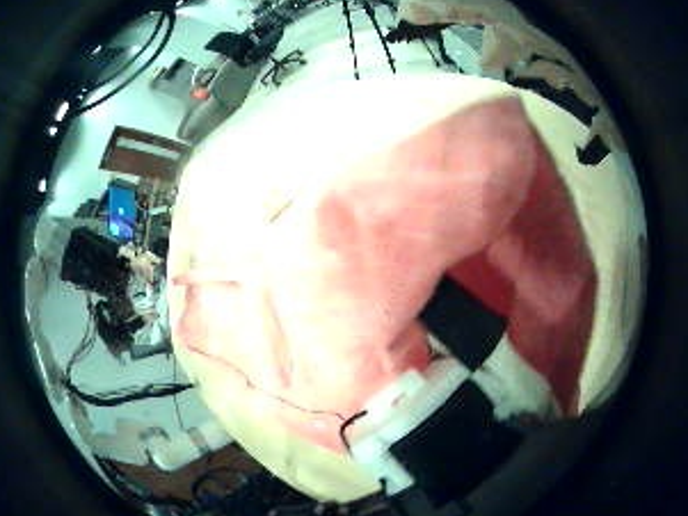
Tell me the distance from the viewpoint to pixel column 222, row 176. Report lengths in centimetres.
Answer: 24.8cm
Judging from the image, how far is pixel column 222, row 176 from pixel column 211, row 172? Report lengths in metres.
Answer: 0.077m
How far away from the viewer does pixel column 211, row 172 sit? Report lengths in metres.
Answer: 0.278m
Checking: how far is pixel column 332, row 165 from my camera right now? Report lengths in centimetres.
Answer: 15.0cm
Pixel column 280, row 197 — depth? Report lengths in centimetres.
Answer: 17.8cm
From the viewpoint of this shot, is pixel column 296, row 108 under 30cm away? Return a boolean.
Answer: True
